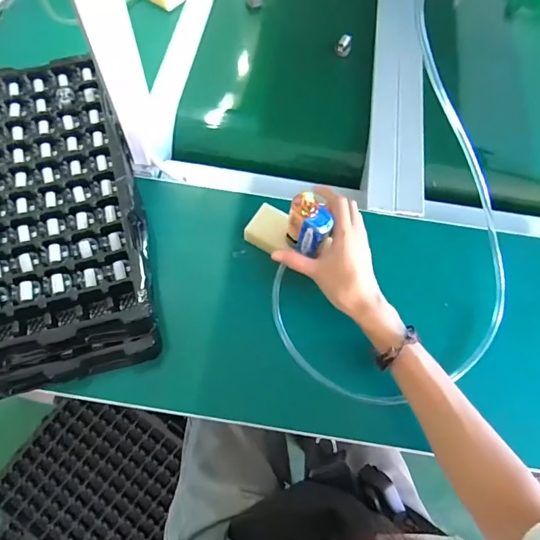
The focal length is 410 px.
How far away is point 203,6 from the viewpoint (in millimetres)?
723

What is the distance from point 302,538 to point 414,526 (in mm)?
141

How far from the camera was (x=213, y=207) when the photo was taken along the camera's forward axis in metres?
0.557

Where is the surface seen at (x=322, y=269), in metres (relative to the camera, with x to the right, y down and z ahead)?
(0.057, 0.000, 0.444)

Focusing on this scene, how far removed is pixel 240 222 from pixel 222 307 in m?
0.120

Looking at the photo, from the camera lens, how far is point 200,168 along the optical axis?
627 mm

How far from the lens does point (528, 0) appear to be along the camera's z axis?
1.113m

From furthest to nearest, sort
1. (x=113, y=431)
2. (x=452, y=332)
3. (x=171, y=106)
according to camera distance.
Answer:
(x=113, y=431) → (x=171, y=106) → (x=452, y=332)

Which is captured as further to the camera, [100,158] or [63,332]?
[100,158]

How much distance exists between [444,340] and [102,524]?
2.893 feet

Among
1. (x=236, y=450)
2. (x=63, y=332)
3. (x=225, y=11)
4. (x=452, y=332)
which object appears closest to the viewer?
(x=63, y=332)

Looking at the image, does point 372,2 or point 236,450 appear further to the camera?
point 372,2

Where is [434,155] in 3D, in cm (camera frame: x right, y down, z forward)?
(31.1, -21.6, 77.3)

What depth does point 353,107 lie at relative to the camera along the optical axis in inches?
26.39

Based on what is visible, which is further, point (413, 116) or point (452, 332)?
point (413, 116)

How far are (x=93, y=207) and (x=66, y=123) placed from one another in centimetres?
13.6

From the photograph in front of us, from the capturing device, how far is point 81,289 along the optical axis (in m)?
0.446

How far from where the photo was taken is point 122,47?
0.438 metres

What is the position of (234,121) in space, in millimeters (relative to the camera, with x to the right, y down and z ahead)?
(-60, -252, 693)

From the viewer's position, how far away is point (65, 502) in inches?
36.57

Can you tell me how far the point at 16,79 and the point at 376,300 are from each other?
1.826 feet

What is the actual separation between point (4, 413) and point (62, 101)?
3.218 ft

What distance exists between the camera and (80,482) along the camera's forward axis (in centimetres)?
94.3
